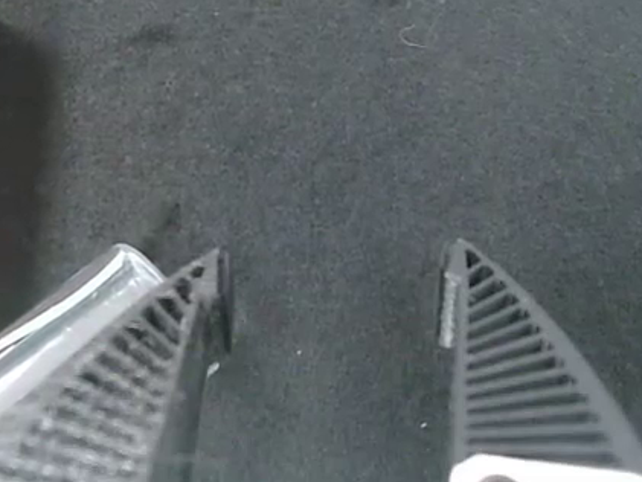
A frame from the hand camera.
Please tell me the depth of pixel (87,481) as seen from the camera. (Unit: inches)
Somewhere near 3.4 in.

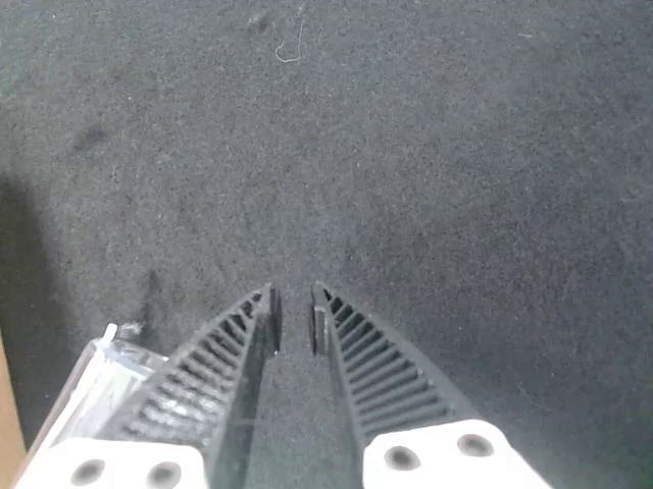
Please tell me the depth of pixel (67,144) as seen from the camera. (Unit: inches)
Somewhere near 8.1 in.

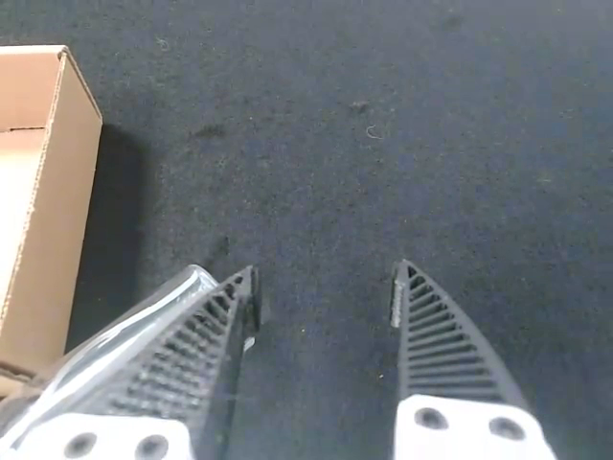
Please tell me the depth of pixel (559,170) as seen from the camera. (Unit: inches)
Somewhere near 9.3 in.

